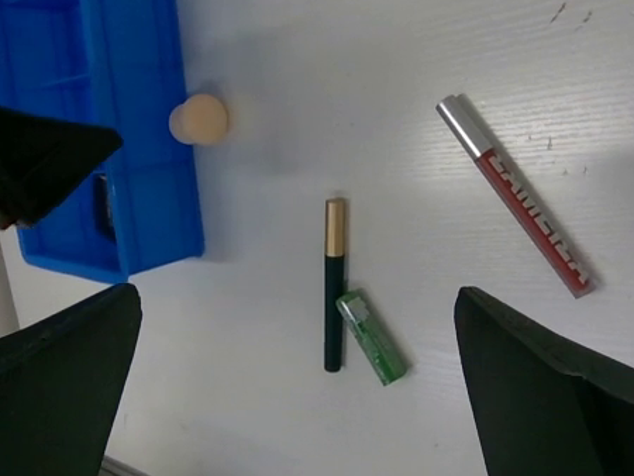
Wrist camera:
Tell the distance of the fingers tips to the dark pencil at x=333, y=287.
The Euclidean distance from the gripper fingertips to the dark pencil at x=333, y=287 is 251 mm.
